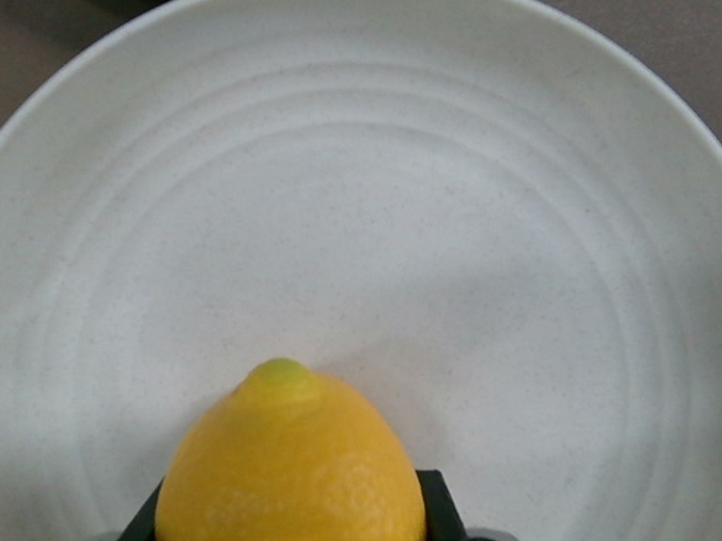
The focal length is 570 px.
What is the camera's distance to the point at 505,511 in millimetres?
169

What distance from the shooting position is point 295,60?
0.152 m

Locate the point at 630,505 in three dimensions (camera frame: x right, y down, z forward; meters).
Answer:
(0.079, 0.069, 0.165)

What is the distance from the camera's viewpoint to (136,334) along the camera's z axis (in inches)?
6.45

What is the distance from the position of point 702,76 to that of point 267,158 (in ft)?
0.428

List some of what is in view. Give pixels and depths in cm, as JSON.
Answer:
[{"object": "lemon", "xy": [290, 477], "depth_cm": 11.1}, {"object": "plate", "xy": [454, 199], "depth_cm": 16.6}]

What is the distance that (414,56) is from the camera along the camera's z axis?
15.3 centimetres

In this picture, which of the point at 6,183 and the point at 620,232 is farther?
the point at 620,232

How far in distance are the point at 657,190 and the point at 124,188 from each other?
145 mm

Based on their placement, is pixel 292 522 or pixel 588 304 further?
pixel 588 304

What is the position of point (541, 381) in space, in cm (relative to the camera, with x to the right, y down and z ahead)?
(5.4, 3.3, 16.8)

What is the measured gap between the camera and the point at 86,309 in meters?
0.159

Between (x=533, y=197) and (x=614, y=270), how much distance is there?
0.032 metres

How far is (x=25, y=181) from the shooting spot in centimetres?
13.7

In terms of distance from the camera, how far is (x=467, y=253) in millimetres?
167

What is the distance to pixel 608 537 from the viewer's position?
166 millimetres

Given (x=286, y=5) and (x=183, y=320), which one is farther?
(x=183, y=320)
